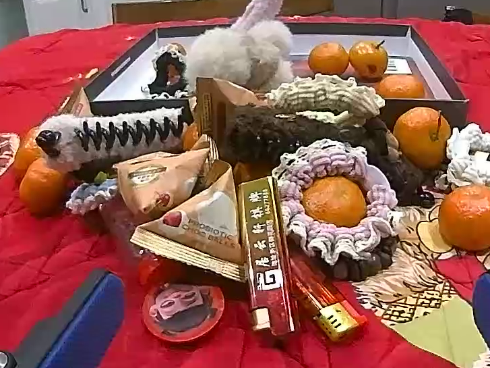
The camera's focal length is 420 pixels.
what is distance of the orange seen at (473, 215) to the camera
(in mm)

The orange seen at (473, 215) has a depth from the camera of 203 mm.

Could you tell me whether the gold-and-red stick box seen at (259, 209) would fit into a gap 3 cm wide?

yes

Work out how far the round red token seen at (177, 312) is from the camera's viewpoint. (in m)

Along the camera's viewing axis, the round red token seen at (177, 312) is 0.169 m out.

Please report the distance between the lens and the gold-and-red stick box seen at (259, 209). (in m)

The distance between the lens and the gold-and-red stick box seen at (259, 209) is 0.192 m.

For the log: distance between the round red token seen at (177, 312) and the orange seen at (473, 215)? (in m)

The round red token seen at (177, 312) and the orange seen at (473, 215) sit about 0.154 m from each other.

